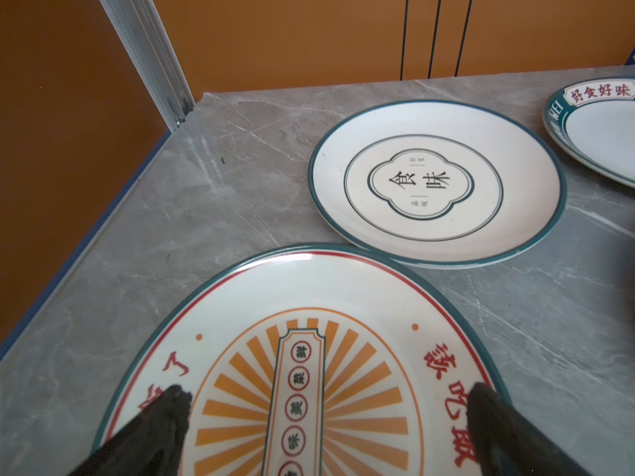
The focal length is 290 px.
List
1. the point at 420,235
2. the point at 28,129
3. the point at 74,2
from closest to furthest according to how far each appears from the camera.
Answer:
the point at 420,235 < the point at 28,129 < the point at 74,2

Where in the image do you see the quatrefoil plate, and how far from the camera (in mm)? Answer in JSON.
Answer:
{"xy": [434, 184], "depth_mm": 251}

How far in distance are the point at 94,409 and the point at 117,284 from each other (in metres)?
0.088

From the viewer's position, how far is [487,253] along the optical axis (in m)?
0.190

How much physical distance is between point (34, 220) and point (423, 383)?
34.3 cm

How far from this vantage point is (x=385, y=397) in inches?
6.20

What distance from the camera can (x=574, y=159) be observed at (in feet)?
0.845

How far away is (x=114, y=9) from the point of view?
0.356 meters

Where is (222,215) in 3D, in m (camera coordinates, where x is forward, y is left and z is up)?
(0.271, 0.087, 0.019)

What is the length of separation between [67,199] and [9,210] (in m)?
0.048

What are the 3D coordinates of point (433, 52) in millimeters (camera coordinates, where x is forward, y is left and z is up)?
(374, -153, 229)

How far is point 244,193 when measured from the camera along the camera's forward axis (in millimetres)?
287

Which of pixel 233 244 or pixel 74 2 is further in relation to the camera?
pixel 74 2

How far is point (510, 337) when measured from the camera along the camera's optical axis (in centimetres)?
17.1

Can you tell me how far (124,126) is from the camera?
372 millimetres

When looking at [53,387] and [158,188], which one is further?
[158,188]

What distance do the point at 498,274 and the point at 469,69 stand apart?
311 millimetres

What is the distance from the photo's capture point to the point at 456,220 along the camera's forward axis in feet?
0.735
